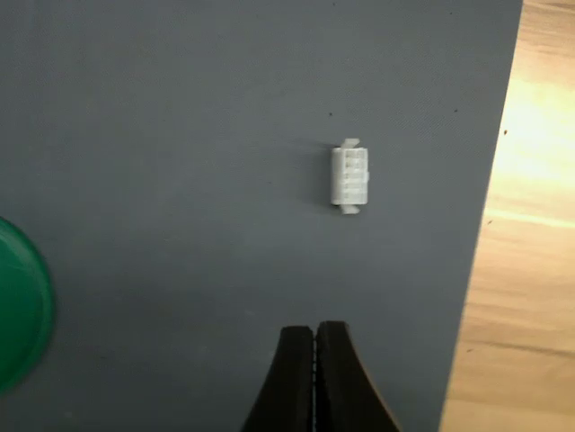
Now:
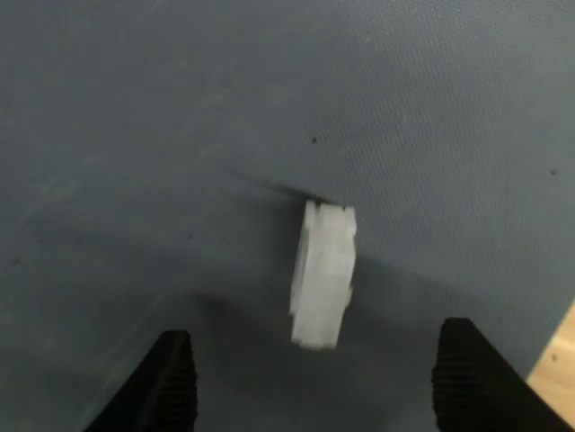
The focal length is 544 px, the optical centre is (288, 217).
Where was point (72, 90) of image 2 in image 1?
[196, 115]
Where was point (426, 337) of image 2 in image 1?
[409, 223]
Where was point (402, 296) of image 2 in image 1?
[390, 200]
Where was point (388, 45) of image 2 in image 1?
[353, 66]
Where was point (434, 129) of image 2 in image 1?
[385, 103]
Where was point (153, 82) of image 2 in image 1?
[238, 103]
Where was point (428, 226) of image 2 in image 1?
[394, 156]
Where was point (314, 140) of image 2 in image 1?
[325, 121]
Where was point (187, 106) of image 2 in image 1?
[257, 113]
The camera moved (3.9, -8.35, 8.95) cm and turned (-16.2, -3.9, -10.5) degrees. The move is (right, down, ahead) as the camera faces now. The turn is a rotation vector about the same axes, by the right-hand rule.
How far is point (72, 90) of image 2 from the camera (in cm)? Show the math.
Match in image 1: (196, 115)
Lens distortion: small
Corrected for the turn = (196, 115) rotated by (16.2, 3.9, 10.5) degrees = (263, -69)
Parallax in x = 263 − 72 = 191 px
Pixels from centre = 263 − 288 = -25 px
Depth = (focal length × move right − pixels from centre × move ahead) / parallax = (544 × 3.9 − (-25) × 8.95) / 191 = (2121.6 − (-223.75)) / 191 = 2345.35 / 191 = 12.3 cm
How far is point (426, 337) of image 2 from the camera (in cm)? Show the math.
Match in image 1: (409, 223)
Lens distortion: small
Corrected for the turn = (409, 223) rotated by (16.2, 3.9, 10.5) degrees = (464, 92)
Parallax in y = 92 − 337 = -245 px
Pixels from centre = 92 − 217 = -125 px
Depth = (focal length × move down − pixels from centre × move ahead) / parallax = (544 × (-8.35) − (-125) × 8.95) / (-245) = (-4542.4 − (-1118.75)) / (-245) = -3423.65 / (-245) = 14.0 cm
